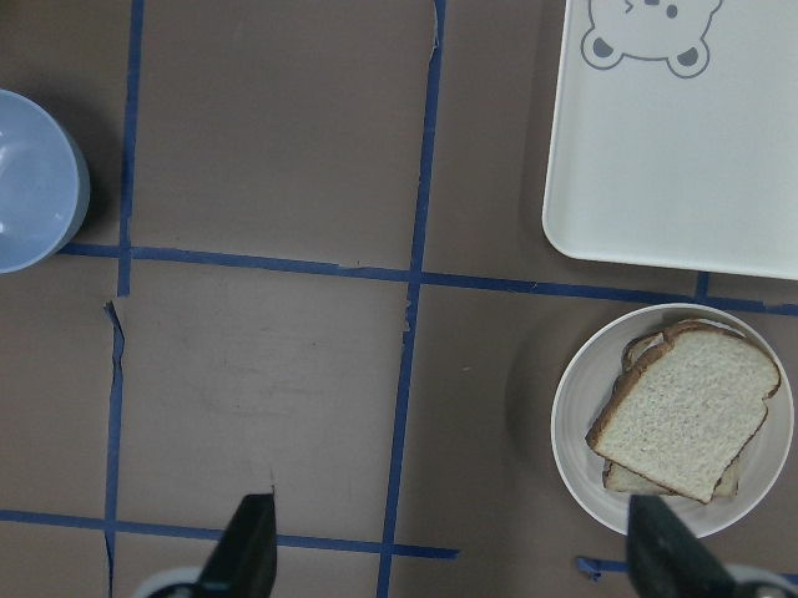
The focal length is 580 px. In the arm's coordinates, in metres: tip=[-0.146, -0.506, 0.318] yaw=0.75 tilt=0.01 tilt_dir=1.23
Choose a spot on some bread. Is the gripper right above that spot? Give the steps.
Bread: pixel (686, 408)
Spot straight below the gripper: (413, 331)
Gap right in the image ≈ 0.213 m
Gap up in the image ≈ -0.058 m
Image right, in the arm's axes = (cos(yaw), sin(yaw)) = (cos(0.75), sin(0.75)) = (0.732, 0.682)
Image up, in the arm's axes = (-sin(yaw), cos(yaw)) = (-0.682, 0.732)
Move = gap right × image right + gap up × image up = 0.213 × (0.732, 0.682) + (-0.058) × (-0.682, 0.732) = (0.195, 0.103) m
Goal = tip + move = (-0.146, -0.506) + (0.195, 0.103) = (0.049, -0.403) m
Length of the move = √(0.195² + 0.103²) = 0.221 m
Lined up (within 0.02 m)? 0.221 ≥ 0.02, so no
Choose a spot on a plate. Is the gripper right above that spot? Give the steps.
Plate: pixel (594, 368)
Spot straight below the gripper: (413, 331)
Gap right in the image ≈ 0.150 m
Gap up in the image ≈ -0.032 m
Image right, in the arm's axes = (cos(yaw), sin(yaw)) = (cos(0.75), sin(0.75)) = (0.732, 0.682)
Image up, in the arm's axes = (-sin(yaw), cos(yaw)) = (-0.682, 0.732)
Move = gap right × image right + gap up × image up = 0.150 × (0.732, 0.682) + (-0.032) × (-0.682, 0.732) = (0.132, 0.079) m
Goal = tip + move = (-0.146, -0.506) + (0.132, 0.079) = (-0.014, -0.427) m
Length of the move = √(0.132² + 0.079²) = 0.154 m
Lined up (within 0.02 m)? 0.154 ≥ 0.02, so no
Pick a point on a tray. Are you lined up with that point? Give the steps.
Tray: pixel (675, 152)
Spot straight below the gripper: (413, 331)
Gap right in the image ≈ 0.216 m
Gap up in the image ≈ 0.145 m
Image right, in the arm's axes = (cos(yaw), sin(yaw)) = (cos(0.75), sin(0.75)) = (0.732, 0.682)
Image up, in the arm's axes = (-sin(yaw), cos(yaw)) = (-0.682, 0.732)
Move = gap right × image right + gap up × image up = 0.216 × (0.732, 0.682) + 0.145 × (-0.682, 0.732) = (0.059, 0.253) m
Goal = tip + move = (-0.146, -0.506) + (0.059, 0.253) = (-0.087, -0.253) m
Length of the move = √(0.059² + 0.253²) = 0.260 m
Lined up (within 0.02 m)? 0.260 ≥ 0.02, so no
